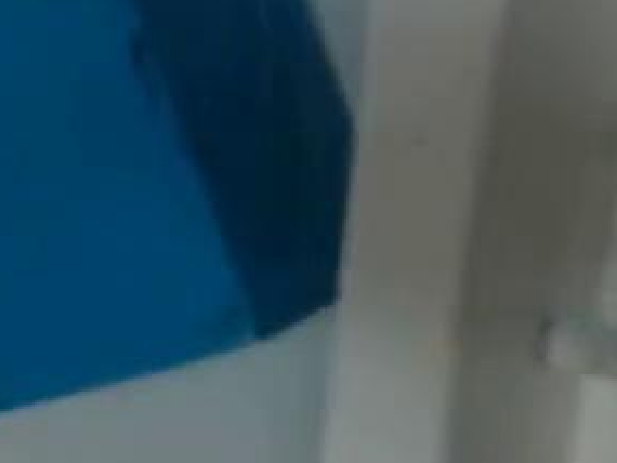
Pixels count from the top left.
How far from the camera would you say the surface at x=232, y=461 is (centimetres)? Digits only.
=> 21.5
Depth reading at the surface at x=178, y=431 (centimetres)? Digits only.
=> 22.0
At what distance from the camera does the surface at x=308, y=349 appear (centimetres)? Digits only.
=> 20.4
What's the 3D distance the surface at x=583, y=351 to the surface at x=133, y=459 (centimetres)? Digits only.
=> 8.5
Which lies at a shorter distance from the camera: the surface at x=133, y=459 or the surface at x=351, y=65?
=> surface at x=351, y=65
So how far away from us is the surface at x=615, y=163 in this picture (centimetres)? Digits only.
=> 17.6
